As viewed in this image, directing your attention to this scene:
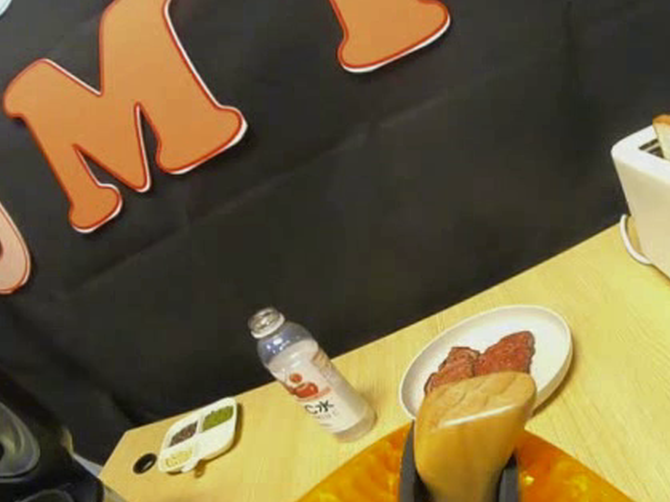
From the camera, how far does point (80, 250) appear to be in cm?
77.3

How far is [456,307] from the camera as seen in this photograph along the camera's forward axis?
0.699 meters

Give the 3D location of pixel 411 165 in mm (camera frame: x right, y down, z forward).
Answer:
(102, -130, 672)

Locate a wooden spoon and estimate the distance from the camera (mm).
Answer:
(470, 429), 109 mm

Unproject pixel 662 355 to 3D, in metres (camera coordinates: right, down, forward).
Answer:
(0.286, 0.117, 0.385)

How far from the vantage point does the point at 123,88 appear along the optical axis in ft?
2.151

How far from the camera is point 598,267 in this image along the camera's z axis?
57.4 centimetres

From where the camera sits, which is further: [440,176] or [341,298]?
[341,298]

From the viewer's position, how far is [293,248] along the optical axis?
736 millimetres

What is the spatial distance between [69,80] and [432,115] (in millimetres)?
541

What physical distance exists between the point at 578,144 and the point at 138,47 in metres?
0.642

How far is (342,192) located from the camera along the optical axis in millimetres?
696

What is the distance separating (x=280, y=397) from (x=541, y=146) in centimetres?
55.2

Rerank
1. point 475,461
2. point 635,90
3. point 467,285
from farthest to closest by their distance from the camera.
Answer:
point 467,285
point 635,90
point 475,461

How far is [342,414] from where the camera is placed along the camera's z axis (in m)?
0.536

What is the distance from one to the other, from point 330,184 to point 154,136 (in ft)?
0.871

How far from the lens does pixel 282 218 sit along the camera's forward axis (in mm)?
719

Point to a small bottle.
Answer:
(303, 374)

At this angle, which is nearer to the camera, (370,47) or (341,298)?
(370,47)
